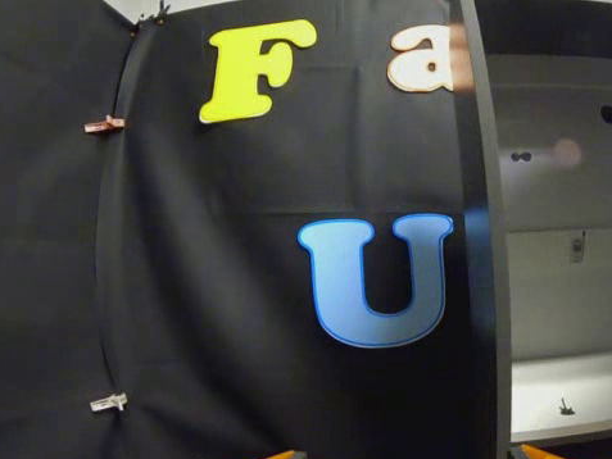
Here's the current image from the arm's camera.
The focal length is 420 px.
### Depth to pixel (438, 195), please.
Around 31.4 inches.

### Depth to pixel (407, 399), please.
Around 30.4 inches.

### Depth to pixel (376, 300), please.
Around 31.8 inches.

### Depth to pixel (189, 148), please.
Around 36.4 inches.

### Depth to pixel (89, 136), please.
Around 35.0 inches.

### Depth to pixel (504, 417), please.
Around 12.6 inches.

